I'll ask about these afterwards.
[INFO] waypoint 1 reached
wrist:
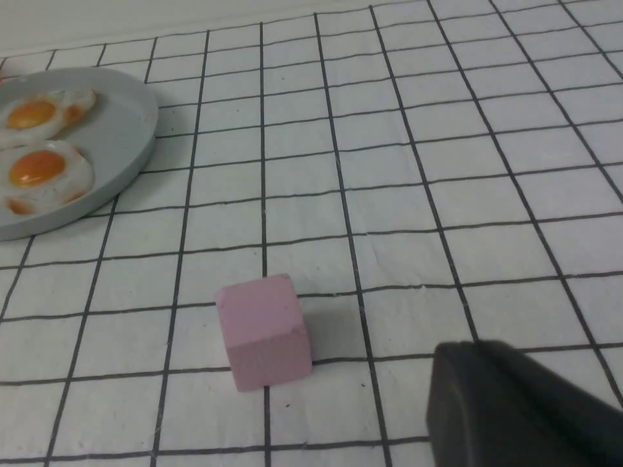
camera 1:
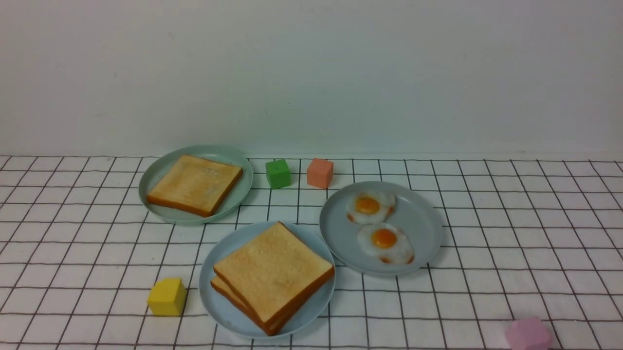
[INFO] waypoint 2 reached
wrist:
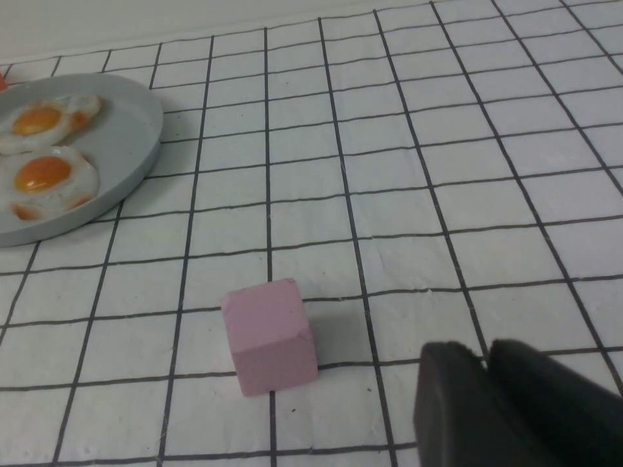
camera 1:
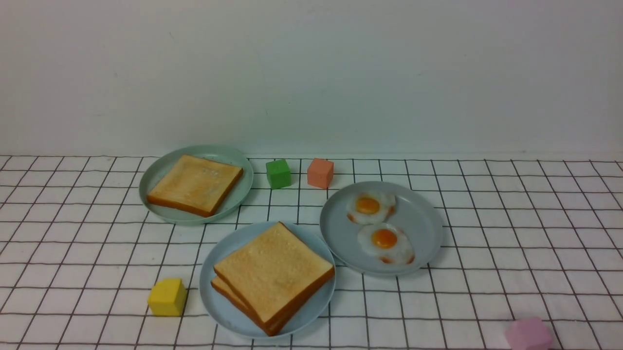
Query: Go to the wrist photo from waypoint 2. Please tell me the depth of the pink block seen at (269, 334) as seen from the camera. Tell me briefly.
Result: The z-distance from the camera to the pink block seen at (269, 334) is 0.243 meters.
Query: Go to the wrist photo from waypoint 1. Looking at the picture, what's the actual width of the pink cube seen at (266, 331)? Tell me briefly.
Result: To grasp the pink cube seen at (266, 331), the gripper must open about 0.034 meters.
